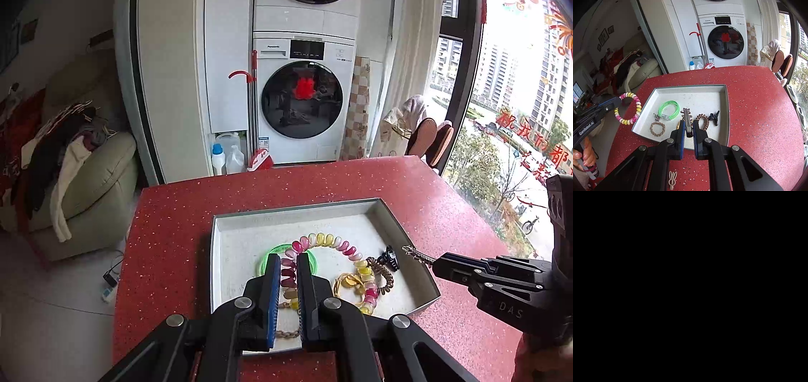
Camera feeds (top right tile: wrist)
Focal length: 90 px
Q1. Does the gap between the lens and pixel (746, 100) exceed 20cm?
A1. Yes.

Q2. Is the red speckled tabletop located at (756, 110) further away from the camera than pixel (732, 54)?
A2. No.

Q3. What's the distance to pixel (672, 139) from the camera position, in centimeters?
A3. 7.6

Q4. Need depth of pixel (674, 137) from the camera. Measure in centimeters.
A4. 8.3

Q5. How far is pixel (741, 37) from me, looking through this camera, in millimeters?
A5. 794

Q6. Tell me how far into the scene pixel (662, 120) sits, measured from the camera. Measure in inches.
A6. 11.5

